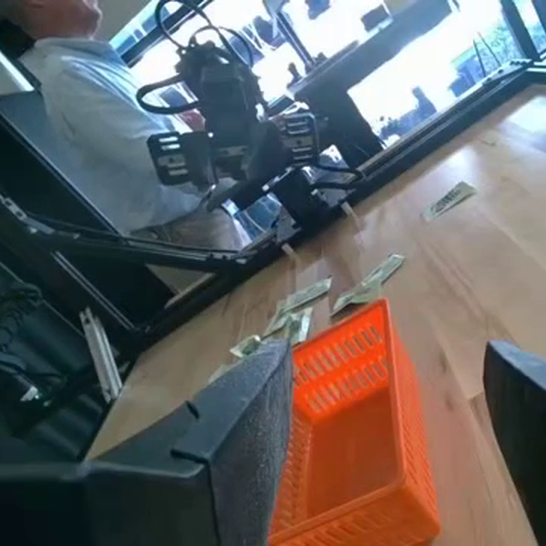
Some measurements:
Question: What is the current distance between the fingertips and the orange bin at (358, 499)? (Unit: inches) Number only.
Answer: 5.1

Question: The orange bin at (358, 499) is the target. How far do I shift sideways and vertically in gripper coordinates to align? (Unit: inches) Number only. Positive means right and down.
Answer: [-0.2, 4.3]

